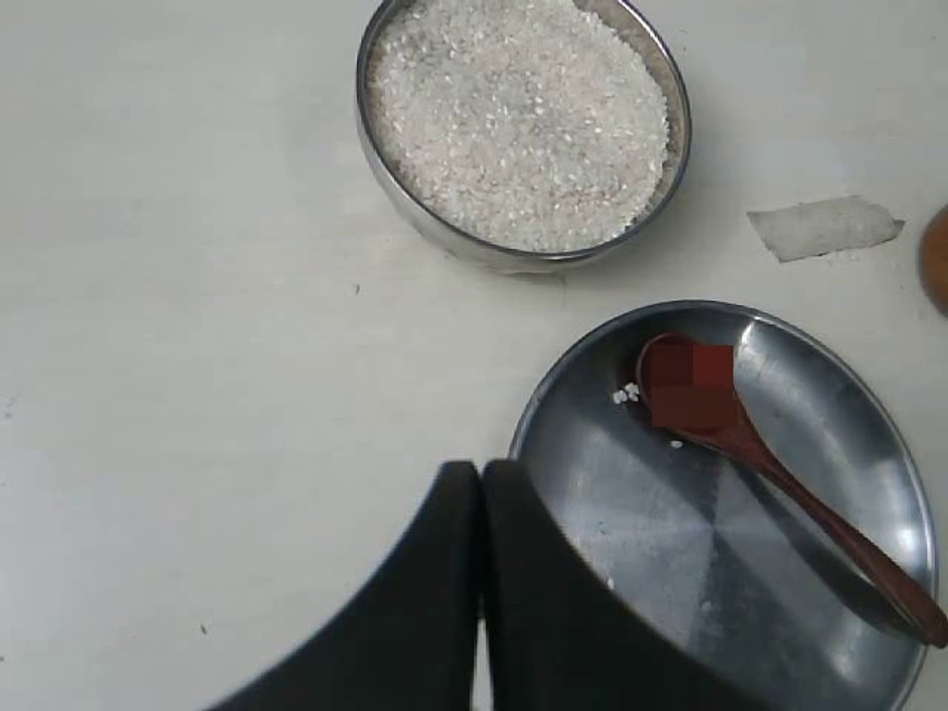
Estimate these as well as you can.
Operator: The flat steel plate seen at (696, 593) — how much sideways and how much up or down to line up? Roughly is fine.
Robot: right by 0.09 m, down by 0.15 m
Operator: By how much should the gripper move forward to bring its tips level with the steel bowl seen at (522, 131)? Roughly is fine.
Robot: 0.20 m
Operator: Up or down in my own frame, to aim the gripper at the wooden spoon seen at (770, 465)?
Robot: down
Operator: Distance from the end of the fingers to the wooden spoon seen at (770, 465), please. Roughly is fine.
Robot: 0.24 m
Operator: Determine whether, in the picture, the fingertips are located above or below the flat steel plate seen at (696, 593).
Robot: above
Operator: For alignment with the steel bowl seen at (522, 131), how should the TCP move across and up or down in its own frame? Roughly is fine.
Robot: right by 0.02 m, up by 0.04 m
